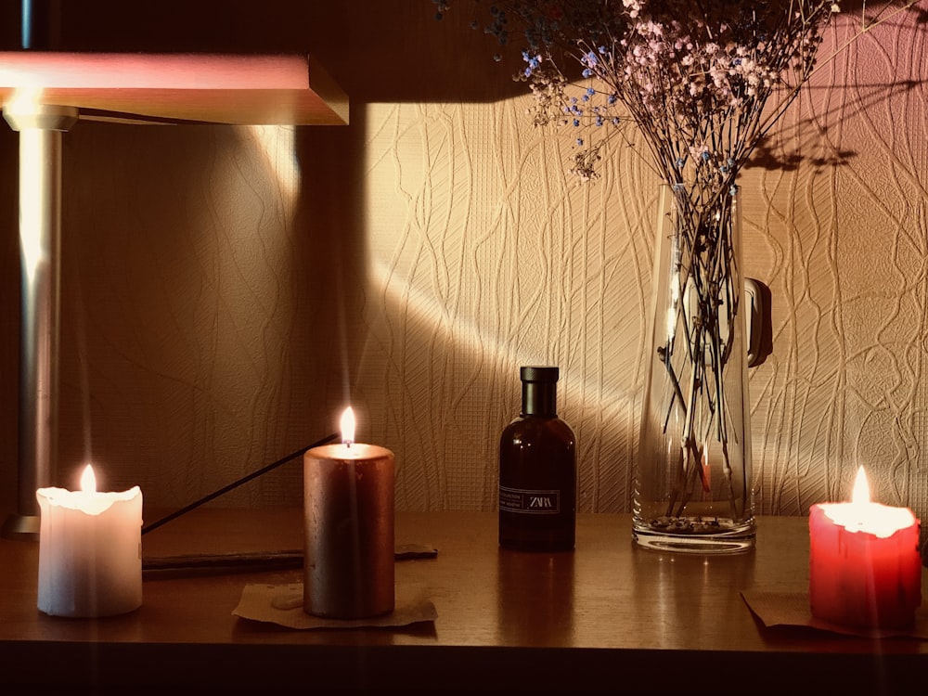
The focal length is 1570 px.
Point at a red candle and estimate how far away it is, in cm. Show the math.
Location: (863, 561)
Endpoints: (861, 467), (876, 626)
Span in pixels = sqrt((876 - 861)^2 + (626 - 467)^2) = 160 px
Physical span ≈ 10.7 cm
Depth = focal length * physical span / span in pixels = 1570 * 10.7 / 160 = 105.0 cm
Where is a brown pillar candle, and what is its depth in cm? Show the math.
Location: (348, 529)
Endpoints: (346, 412), (348, 618)
Span in pixels = sqrt((348 - 346)^2 + (618 - 412)^2) = 206 px
Physical span ≈ 13.9 cm
Depth = focal length * physical span / span in pixels = 1570 * 13.9 / 206 = 105.9 cm
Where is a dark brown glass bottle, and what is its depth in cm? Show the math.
Location: (538, 470)
Endpoints: (536, 549), (540, 367)
Span in pixels = sqrt((540 - 536)^2 + (549 - 367)^2) = 182 px
Physical span ≈ 14.9 cm
Depth = focal length * physical span / span in pixels = 1570 * 14.9 / 182 = 128.5 cm
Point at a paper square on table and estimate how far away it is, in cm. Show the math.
Location: (297, 618)
Endpoints: (236, 607), (436, 612)
Span in pixels = sqrt((436 - 236)^2 + (612 - 607)^2) = 200 px
Physical span ≈ 13.8 cm
Depth = focal length * physical span / span in pixels = 1570 * 13.8 / 200 = 108.3 cm
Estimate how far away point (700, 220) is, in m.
1.279
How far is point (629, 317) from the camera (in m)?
1.493
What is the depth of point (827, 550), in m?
1.060
